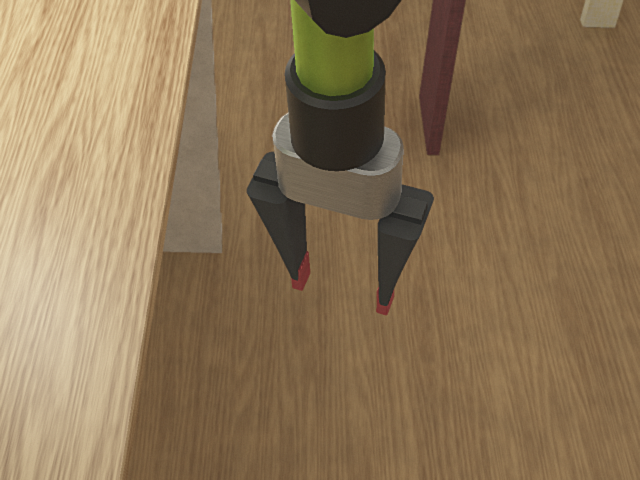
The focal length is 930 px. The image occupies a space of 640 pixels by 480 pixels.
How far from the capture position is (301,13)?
434 millimetres

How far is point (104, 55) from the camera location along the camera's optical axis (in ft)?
4.451

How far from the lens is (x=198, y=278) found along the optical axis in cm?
193.8

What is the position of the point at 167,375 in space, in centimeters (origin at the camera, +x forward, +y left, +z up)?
(176.0, 28.9, -25.6)

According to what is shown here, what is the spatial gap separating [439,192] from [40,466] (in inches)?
56.15

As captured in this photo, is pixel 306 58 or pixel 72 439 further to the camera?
pixel 72 439

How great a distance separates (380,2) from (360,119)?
0.247 ft

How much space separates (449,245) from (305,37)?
162.2cm

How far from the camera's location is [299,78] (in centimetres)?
47.7

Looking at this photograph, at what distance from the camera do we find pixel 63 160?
118.9cm

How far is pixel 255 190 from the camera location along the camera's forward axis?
0.570 m

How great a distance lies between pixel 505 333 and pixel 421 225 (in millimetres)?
1369

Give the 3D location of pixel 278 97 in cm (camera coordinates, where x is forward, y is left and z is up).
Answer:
(239.0, 10.7, 36.6)

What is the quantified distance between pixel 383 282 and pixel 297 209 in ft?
0.240

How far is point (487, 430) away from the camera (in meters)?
1.703

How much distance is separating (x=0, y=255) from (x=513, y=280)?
1.193 metres

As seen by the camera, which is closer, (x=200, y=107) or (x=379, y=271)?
(x=379, y=271)

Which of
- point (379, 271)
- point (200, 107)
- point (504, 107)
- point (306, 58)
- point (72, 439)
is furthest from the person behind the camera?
point (504, 107)

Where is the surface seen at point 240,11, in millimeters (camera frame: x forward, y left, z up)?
(2671, 228, 656)

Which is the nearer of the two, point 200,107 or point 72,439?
point 72,439

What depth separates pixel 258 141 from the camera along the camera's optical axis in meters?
2.261

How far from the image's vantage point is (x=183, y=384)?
1.747 m

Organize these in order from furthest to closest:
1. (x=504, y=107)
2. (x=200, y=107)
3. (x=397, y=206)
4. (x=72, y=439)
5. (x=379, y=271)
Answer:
(x=504, y=107), (x=200, y=107), (x=72, y=439), (x=379, y=271), (x=397, y=206)
